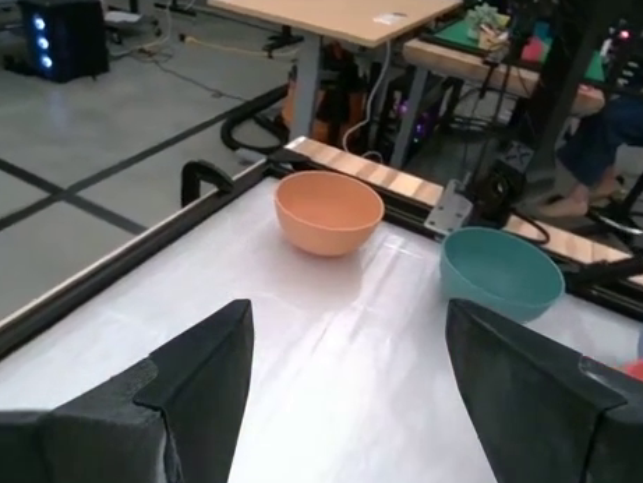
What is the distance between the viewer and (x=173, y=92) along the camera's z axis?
361.4 centimetres

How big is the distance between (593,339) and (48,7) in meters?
3.746

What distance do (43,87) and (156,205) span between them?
6.015 feet

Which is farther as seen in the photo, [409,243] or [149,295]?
[409,243]

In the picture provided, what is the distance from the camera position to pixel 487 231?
66.8 cm

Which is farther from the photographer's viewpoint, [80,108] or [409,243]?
[80,108]

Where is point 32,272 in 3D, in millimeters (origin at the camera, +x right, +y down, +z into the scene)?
(-1143, 124, 1736)

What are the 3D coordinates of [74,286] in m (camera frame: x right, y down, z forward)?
(-0.291, 0.053, 0.519)

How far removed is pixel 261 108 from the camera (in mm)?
3457

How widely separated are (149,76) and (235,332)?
4296 millimetres

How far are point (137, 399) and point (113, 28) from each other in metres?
5.246

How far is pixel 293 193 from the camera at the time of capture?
69.6 centimetres

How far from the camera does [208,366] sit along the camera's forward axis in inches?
2.86

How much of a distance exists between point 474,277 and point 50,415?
0.677 m

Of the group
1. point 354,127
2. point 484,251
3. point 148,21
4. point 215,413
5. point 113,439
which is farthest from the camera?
point 148,21

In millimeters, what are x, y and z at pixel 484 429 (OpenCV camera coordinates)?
(32, 37, 88)

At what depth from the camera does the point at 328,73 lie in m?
2.750

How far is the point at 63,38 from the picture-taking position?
320.8 centimetres

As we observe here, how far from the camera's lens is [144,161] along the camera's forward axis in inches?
103.17

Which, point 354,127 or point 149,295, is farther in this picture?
point 354,127

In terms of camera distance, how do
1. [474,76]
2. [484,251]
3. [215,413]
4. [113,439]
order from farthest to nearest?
[474,76] → [484,251] → [215,413] → [113,439]

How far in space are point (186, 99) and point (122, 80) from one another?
59.7cm

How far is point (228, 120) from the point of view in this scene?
127.47 inches
